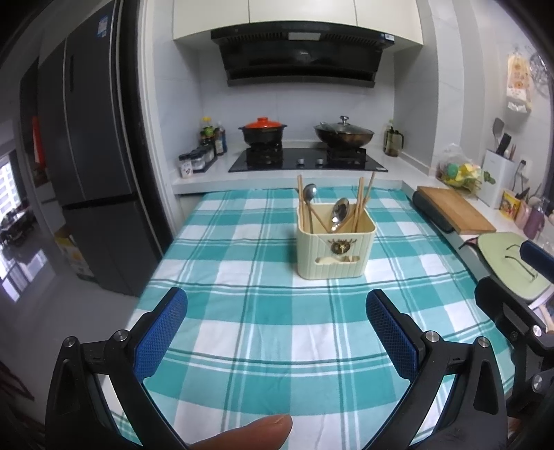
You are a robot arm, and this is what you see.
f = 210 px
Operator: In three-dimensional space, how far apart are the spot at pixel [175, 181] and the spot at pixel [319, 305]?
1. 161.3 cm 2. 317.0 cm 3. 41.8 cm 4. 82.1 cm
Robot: 4
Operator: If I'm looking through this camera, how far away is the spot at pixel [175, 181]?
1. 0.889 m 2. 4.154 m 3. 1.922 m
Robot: 1
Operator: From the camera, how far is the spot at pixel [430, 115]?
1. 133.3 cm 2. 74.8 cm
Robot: 2
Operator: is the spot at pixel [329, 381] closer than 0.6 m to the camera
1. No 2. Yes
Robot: 2
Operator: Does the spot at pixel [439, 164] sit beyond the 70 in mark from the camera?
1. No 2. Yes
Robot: 1
